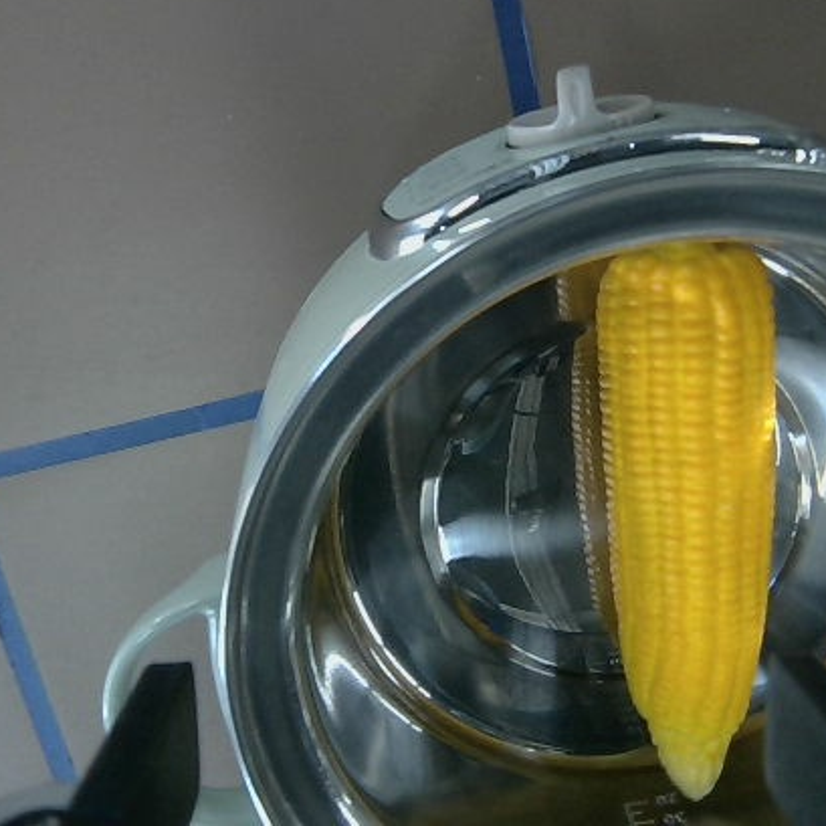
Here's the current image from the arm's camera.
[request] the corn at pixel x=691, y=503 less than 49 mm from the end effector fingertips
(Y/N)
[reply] N
